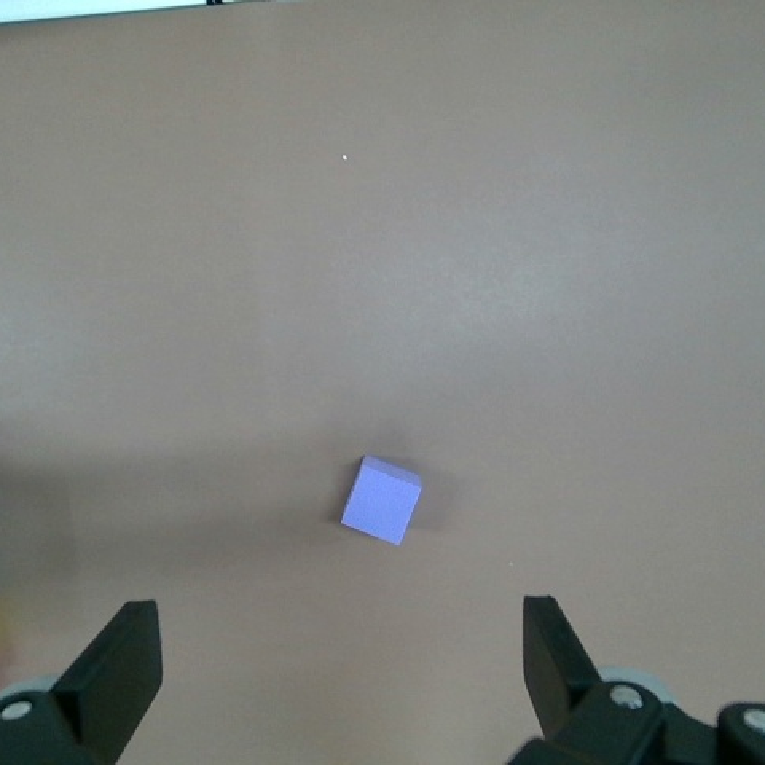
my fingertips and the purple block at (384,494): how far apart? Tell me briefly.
Something like 16.6 inches.
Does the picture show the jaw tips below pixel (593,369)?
Yes.
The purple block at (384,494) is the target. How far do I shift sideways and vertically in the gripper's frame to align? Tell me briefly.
It's 0.6 inches right and 3.6 inches down.
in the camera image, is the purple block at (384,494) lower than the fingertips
No.
